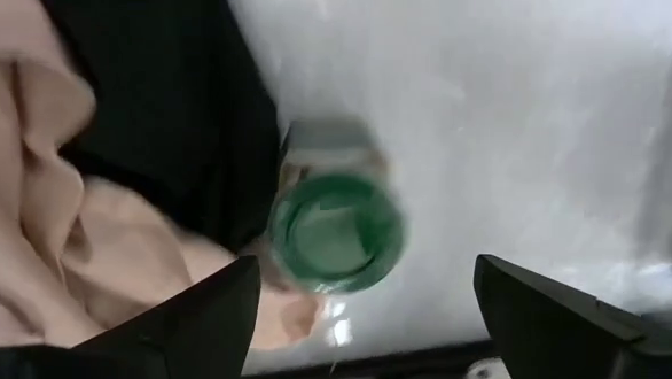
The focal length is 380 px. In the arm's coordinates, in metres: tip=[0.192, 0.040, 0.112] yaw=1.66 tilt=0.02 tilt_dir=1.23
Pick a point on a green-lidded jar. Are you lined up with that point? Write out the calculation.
Green-lidded jar: pixel (340, 232)
Where the gripper would land: (364, 239)
Offset right in the image: about -0.008 m
Offset up in the image: about 0.003 m
Image right, in the arm's axes = (cos(yaw), sin(yaw)) = (cos(1.66), sin(1.66)) = (-0.089, 0.996)
Image up, in the arm's axes = (-sin(yaw), cos(yaw)) = (-0.996, -0.089)
Move = offset right * image right + offset up * image up = -0.008 * (-0.089, 0.996) + 0.003 * (-0.996, -0.089) = (-0.002, -0.008) m
New position = tip + move = (0.192, 0.040) + (-0.002, -0.008) = (0.190, 0.032) m
Length of the move = sqrt((-0.002)^2 + (-0.008)^2) = 0.008 m
Lined up (within 0.02 m)? 0.008 < 0.02, so yes
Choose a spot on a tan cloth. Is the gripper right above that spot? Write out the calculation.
Tan cloth: pixel (31, 217)
Where the gripper would land: (364, 239)
Offset right in the image: about -0.148 m
Offset up in the image: about -0.009 m (measured parallel to the ground, though from here the point appears above the landing spot)
Image right, in the arm's axes = (cos(yaw), sin(yaw)) = (cos(1.66), sin(1.66)) = (-0.089, 0.996)
Image up, in the arm's axes = (-sin(yaw), cos(yaw)) = (-0.996, -0.089)
Move = offset right * image right + offset up * image up = -0.148 * (-0.089, 0.996) + (-0.009) * (-0.996, -0.089) = (0.022, -0.147) m
New position = tip + move = (0.192, 0.040) + (0.022, -0.147) = (0.214, -0.107) m
Length of the move = sqrt(0.022^2 + (-0.147)^2) = 0.149 m
Lined up (within 0.02 m)? 0.149 >= 0.02, so no
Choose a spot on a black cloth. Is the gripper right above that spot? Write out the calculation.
Black cloth: pixel (181, 103)
Where the gripper would land: (364, 239)
Offset right in the image: about -0.076 m
Offset up in the image: about 0.040 m
Image right, in the arm's axes = (cos(yaw), sin(yaw)) = (cos(1.66), sin(1.66)) = (-0.089, 0.996)
Image up, in the arm's axes = (-sin(yaw), cos(yaw)) = (-0.996, -0.089)
Move = offset right * image right + offset up * image up = -0.076 * (-0.089, 0.996) + 0.040 * (-0.996, -0.089) = (-0.033, -0.079) m
New position = tip + move = (0.192, 0.040) + (-0.033, -0.079) = (0.159, -0.039) m
Length of the move = sqrt((-0.033)^2 + (-0.079)^2) = 0.086 m
Lined up (within 0.02 m)? 0.086 >= 0.02, so no
